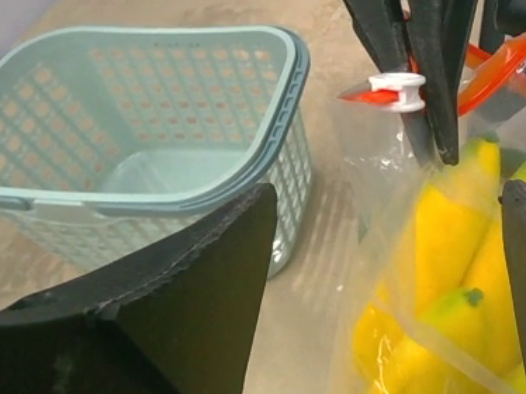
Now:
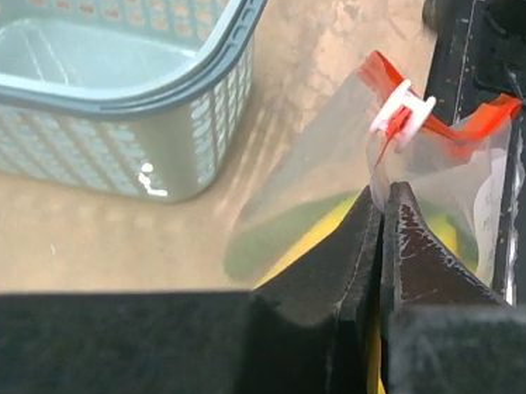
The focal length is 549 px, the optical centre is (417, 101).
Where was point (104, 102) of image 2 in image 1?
[184, 201]
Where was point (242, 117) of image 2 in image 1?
[308, 202]
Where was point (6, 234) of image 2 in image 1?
hidden
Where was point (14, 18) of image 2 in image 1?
[129, 154]
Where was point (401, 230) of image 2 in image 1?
on the gripper
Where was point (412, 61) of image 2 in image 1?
hidden
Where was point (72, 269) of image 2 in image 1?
hidden
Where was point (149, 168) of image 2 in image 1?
hidden
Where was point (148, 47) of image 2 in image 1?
[229, 157]
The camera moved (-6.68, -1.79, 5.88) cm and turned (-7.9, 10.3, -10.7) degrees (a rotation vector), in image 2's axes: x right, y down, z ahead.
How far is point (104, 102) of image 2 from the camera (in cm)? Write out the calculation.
In image 1: (184, 201)
Lens distortion: small
With the camera's turn undone = (184, 201) rotated by (7.9, -10.3, 10.7) degrees = (51, 72)
Shift in x = 51 − 104 = -53 px
Pixels from centre = 51 − 417 = -366 px
Depth = (focal length × move right − pixels from centre × move ahead) ÷ shift = (549 × (-6.68) − (-366) × 5.88) ÷ (-53) = (-3667.32 − (-2152.08)) ÷ (-53) = -1515.24 ÷ (-53) = 28.6 cm
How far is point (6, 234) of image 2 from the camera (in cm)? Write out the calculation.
In image 1: hidden, so can't triangulate
Depth ≈ 39.1 cm
